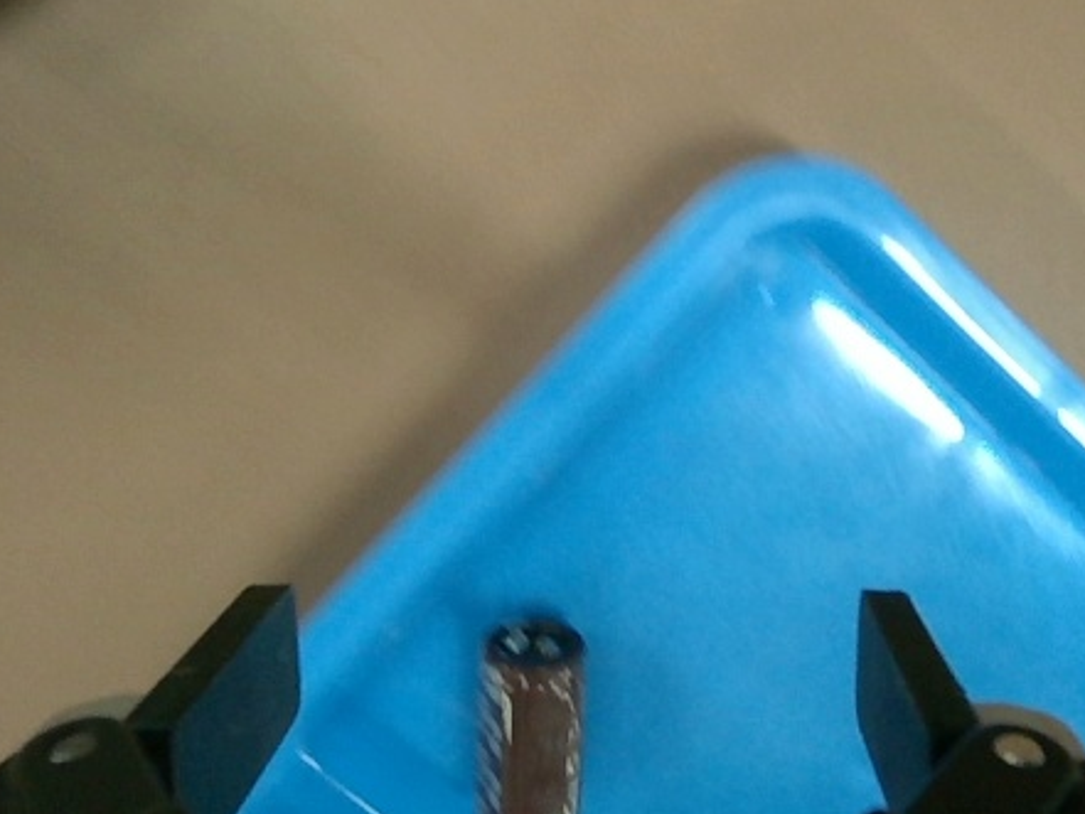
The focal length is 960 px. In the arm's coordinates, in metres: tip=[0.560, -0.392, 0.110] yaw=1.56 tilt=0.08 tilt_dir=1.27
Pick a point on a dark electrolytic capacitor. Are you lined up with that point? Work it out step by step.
Dark electrolytic capacitor: at (535, 763)
Spot straight below the gripper: (571, 453)
Error right in the image ≈ -0.013 m
Error up in the image ≈ -0.085 m
Image right, in the arm's axes = (cos(yaw), sin(yaw)) = (cos(1.56), sin(1.56)) = (0.011, 1.000)
Image up, in the arm's axes = (-sin(yaw), cos(yaw)) = (-1.000, 0.011)
Move = error right * image right + error up * image up = -0.013 * (0.011, 1.000) + (-0.085) * (-1.000, 0.011) = (0.085, -0.014) m
New position = tip + move = (0.560, -0.392) + (0.085, -0.014) = (0.645, -0.406) m
Distance to move = sqrt(0.085^2 + (-0.014)^2) = 0.086 m
Lined up (within 0.02 m)? 0.086 >= 0.02, so no
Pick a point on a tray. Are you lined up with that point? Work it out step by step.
Tray: at (950, 493)
Spot straight below the gripper: (571, 453)
Error right in the image ≈ 0.113 m
Error up in the image ≈ -0.017 m
Image right, in the arm's axes = (cos(yaw), sin(yaw)) = (cos(1.56), sin(1.56)) = (0.011, 1.000)
Image up, in the arm's axes = (-sin(yaw), cos(yaw)) = (-1.000, 0.011)
Move = error right * image right + error up * image up = 0.113 * (0.011, 1.000) + (-0.017) * (-1.000, 0.011) = (0.018, 0.113) m
New position = tip + move = (0.560, -0.392) + (0.018, 0.113) = (0.578, -0.279) m
Distance to move = sqrt(0.018^2 + 0.113^2) = 0.114 m
Lined up (within 0.02 m)? 0.114 >= 0.02, so no
